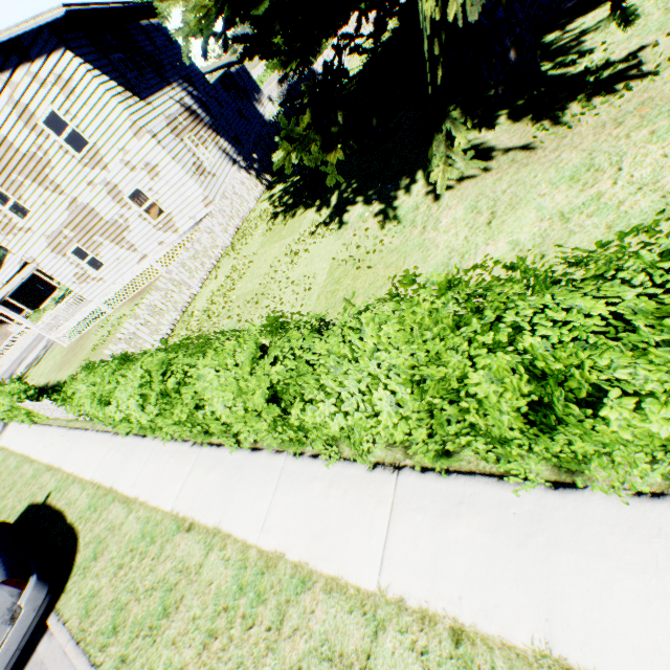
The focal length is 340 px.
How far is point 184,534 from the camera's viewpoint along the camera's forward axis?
5.02 meters

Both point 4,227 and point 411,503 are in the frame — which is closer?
point 411,503

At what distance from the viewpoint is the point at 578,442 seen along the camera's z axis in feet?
6.91

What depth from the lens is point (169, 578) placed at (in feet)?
15.4

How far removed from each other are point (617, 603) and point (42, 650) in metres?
8.21

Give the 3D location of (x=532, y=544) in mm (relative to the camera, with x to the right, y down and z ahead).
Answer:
(1575, 1675, 2674)

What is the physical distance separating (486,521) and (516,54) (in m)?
8.57

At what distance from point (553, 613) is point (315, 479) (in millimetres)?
2592

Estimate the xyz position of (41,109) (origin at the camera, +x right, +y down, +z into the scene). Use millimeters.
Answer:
(-10998, -8450, 12547)

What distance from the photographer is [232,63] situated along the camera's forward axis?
71.2 ft

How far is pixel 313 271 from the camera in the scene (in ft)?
25.8

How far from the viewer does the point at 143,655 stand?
417cm

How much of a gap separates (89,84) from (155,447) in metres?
13.4

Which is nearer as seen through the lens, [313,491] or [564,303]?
[564,303]

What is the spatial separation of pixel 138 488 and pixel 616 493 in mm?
7396

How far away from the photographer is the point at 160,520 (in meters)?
5.54

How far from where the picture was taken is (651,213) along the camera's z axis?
386 centimetres

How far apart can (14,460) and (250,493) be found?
45.6ft

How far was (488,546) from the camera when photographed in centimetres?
283

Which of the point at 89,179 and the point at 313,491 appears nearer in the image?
the point at 313,491

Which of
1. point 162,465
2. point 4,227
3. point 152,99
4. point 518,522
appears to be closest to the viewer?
point 518,522

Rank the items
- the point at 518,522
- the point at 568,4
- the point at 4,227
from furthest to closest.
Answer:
1. the point at 4,227
2. the point at 568,4
3. the point at 518,522

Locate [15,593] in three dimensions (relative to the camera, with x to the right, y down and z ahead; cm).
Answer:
(-514, 415, 539)
